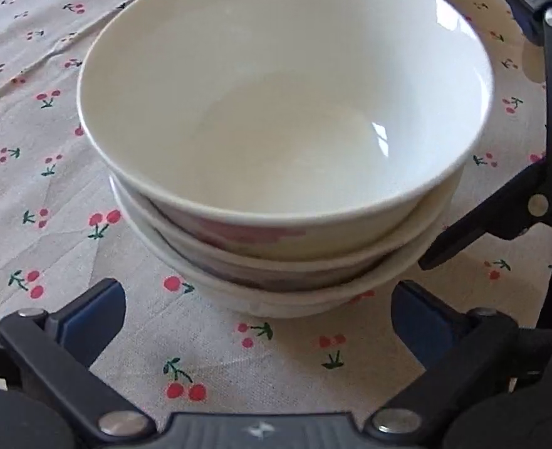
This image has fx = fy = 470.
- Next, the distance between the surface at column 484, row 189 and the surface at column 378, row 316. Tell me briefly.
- Roughly 0.086 meters.
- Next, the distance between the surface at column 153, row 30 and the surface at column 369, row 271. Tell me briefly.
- Roughly 0.103 meters.
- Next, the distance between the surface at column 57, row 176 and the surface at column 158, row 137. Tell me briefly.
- Roughly 0.083 meters.
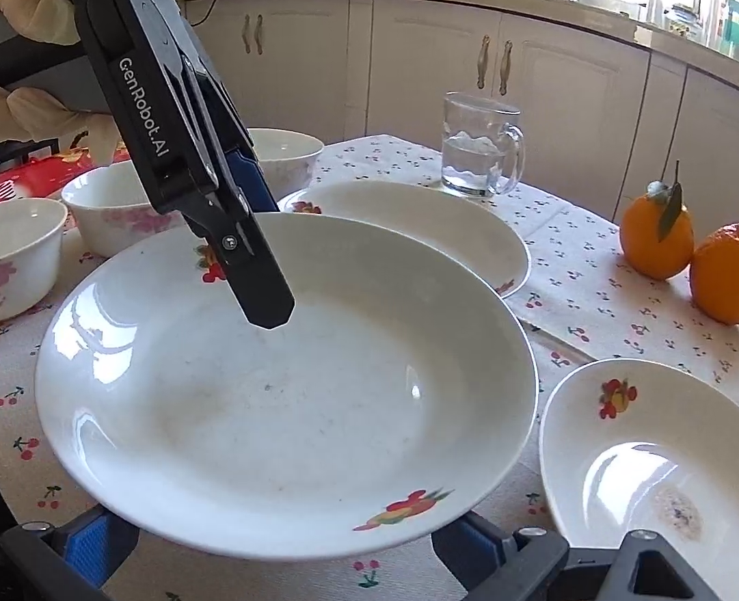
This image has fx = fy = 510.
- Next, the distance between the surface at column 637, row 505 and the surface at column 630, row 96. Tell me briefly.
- Roughly 1.057 meters.
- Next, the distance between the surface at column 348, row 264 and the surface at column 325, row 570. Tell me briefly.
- Roughly 0.122 meters.
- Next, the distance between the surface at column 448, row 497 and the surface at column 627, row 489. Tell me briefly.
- Roughly 0.150 meters.
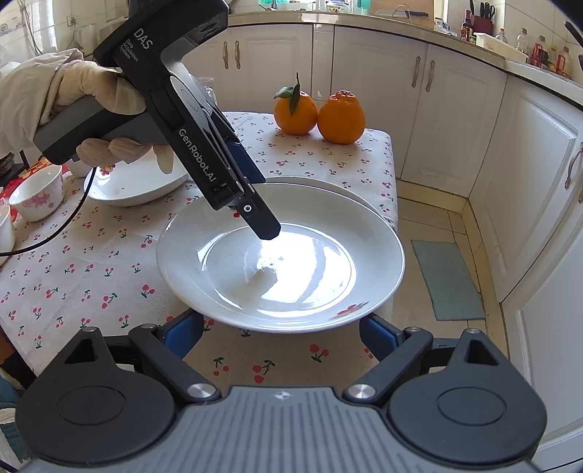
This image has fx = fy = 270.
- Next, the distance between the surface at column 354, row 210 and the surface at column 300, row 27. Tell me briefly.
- Roughly 1.069 meters.
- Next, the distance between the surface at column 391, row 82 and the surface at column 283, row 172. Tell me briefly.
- Roughly 0.897 meters.
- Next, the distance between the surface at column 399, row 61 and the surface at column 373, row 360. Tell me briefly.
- Roughly 1.108 meters.
